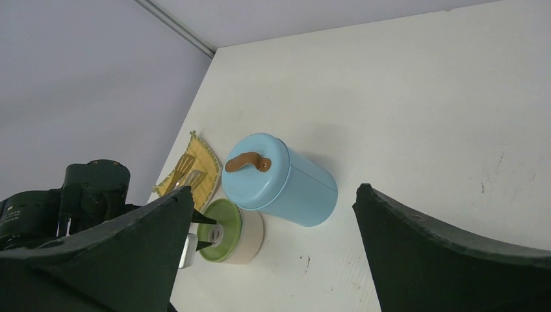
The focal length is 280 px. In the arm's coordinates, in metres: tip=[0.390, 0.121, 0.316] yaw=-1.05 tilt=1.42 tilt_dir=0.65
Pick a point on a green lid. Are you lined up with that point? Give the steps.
Green lid: pixel (223, 234)
Going straight down, the gripper lands at: (421, 258)
Gap right in the picture ~ -0.300 m
Gap up in the picture ~ 0.062 m
Picture right, in the arm's axes = (cos(yaw), sin(yaw)) = (cos(-1.05), sin(-1.05)) = (0.498, -0.867)
Picture up, in the arm's axes = (-sin(yaw), cos(yaw)) = (0.867, 0.498)
Move = gap right * picture right + gap up * picture up = -0.300 * (0.498, -0.867) + 0.062 * (0.867, 0.498) = (-0.096, 0.291) m
New position = tip + move = (0.390, 0.121) + (-0.096, 0.291) = (0.294, 0.412) m
Distance to move = sqrt((-0.096)**2 + 0.291**2) = 0.306 m
Lined up (within 0.02 m)? 0.306 >= 0.02, so no
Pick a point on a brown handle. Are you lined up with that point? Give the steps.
Brown handle: pixel (251, 157)
Going straight down, the gripper lands at: (421, 258)
Gap right in the picture ~ -0.134 m
Gap up in the picture ~ 0.116 m
Picture right, in the arm's axes = (cos(yaw), sin(yaw)) = (cos(-1.05), sin(-1.05)) = (0.498, -0.867)
Picture up, in the arm's axes = (-sin(yaw), cos(yaw)) = (0.867, 0.498)
Move = gap right * picture right + gap up * picture up = -0.134 * (0.498, -0.867) + 0.116 * (0.867, 0.498) = (0.034, 0.174) m
New position = tip + move = (0.390, 0.121) + (0.034, 0.174) = (0.424, 0.295) m
Distance to move = sqrt(0.034**2 + 0.174**2) = 0.177 m
Lined up (within 0.02 m)? 0.177 >= 0.02, so no
